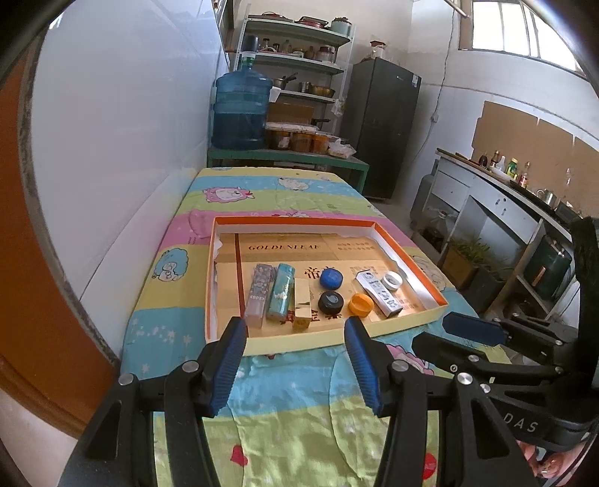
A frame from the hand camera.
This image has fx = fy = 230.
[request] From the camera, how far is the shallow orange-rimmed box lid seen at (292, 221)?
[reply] 38.5 cm
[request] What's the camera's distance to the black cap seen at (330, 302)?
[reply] 26.3 cm
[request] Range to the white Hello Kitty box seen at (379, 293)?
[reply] 28.8 cm
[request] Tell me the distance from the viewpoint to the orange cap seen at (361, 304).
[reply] 27.9 cm
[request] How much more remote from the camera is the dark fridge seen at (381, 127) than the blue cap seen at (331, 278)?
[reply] 148.5 cm
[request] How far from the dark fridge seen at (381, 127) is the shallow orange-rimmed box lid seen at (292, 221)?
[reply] 199.8 cm
